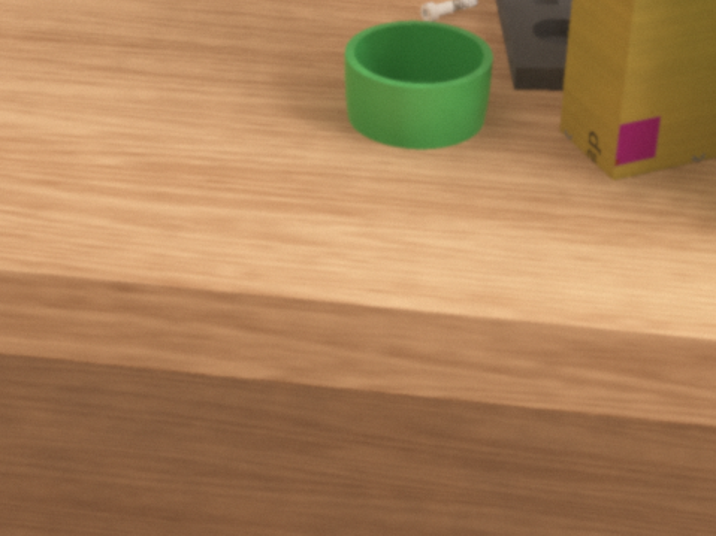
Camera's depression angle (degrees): 35
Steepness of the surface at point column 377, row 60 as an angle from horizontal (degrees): 87
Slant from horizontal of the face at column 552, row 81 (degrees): 90
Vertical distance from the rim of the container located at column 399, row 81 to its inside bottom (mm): 18
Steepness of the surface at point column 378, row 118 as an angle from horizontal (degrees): 86
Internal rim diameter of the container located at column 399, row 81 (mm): 37
